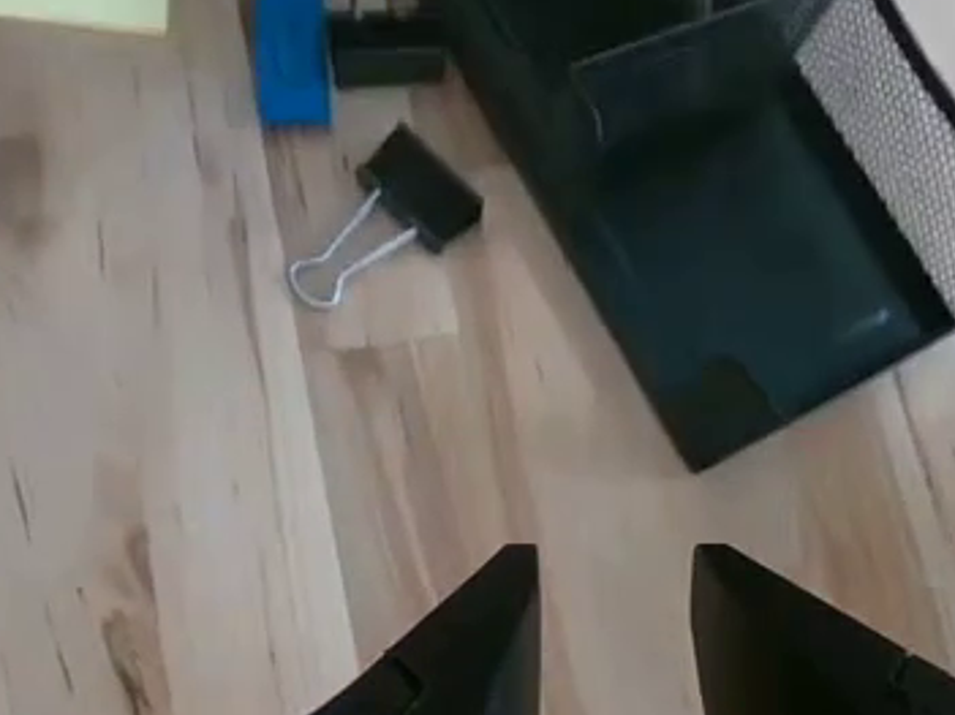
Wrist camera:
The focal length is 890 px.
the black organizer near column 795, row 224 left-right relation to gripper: right
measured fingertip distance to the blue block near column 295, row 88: 196mm
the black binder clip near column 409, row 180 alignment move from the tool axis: left by 47mm; up by 34mm
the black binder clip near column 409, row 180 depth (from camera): 244mm
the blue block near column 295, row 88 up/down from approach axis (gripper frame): up by 58mm
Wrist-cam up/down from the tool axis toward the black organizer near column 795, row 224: up
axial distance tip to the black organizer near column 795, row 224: 187mm
